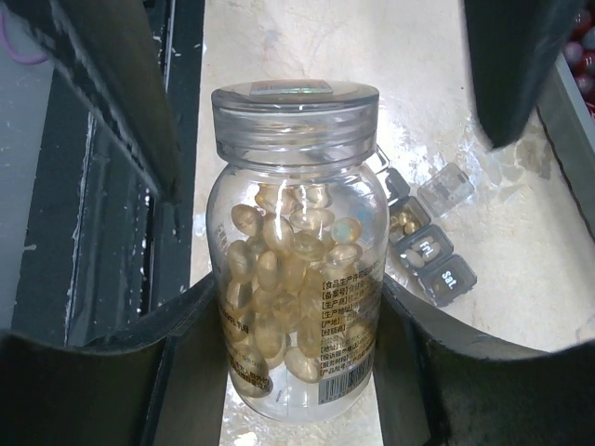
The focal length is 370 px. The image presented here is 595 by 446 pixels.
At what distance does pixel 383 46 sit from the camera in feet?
1.151

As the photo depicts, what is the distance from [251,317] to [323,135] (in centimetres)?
5.0

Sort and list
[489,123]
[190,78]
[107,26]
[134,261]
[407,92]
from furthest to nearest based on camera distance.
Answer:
1. [190,78]
2. [407,92]
3. [134,261]
4. [489,123]
5. [107,26]

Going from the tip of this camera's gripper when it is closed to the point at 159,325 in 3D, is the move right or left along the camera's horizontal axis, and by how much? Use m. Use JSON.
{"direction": "left", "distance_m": 0.033}

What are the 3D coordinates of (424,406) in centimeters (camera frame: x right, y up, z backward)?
(2.3, -3.5, -7.1)

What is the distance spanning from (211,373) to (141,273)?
23.9 centimetres

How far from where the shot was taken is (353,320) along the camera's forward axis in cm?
9.8

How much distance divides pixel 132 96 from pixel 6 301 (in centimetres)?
33.4

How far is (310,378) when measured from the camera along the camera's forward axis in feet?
0.331

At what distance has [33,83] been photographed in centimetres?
36.2

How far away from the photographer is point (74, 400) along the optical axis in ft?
0.163

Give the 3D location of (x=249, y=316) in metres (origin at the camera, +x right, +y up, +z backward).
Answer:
(-0.014, -0.023, -0.095)

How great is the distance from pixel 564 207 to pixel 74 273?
423mm

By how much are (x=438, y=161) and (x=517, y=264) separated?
0.353 ft

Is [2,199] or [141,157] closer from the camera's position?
[141,157]

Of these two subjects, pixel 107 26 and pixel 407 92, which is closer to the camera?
pixel 107 26

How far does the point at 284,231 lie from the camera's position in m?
0.085

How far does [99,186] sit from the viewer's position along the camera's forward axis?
33.4 cm

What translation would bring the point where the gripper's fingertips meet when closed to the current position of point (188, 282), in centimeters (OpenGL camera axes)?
(-9.9, -2.9, -16.7)

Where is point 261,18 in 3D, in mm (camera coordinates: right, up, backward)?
(-44, 214, -368)

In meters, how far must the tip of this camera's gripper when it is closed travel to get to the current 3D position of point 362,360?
0.050

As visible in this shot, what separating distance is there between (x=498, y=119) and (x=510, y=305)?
0.244 m

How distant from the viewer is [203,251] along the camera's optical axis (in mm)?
318

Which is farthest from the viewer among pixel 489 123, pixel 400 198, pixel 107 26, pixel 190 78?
pixel 190 78

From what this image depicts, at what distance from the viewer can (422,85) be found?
0.339 meters

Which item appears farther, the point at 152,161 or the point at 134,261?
the point at 134,261

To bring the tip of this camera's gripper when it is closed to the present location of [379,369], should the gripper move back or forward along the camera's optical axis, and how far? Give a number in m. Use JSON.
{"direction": "back", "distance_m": 0.035}
